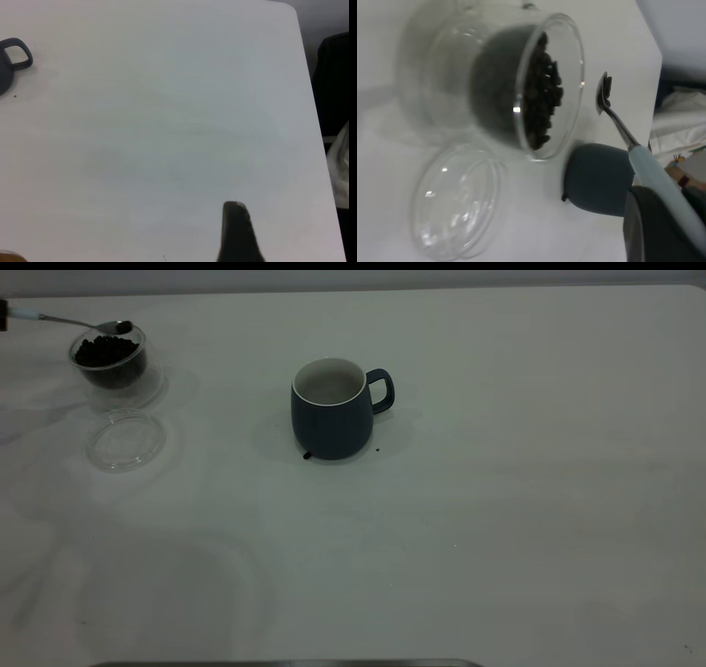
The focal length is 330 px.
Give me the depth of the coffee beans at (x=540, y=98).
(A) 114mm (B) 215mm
B
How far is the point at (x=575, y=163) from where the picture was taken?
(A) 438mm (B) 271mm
A
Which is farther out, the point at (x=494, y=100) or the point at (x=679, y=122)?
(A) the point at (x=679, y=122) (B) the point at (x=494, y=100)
A
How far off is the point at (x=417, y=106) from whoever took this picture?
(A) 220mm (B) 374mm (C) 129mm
A
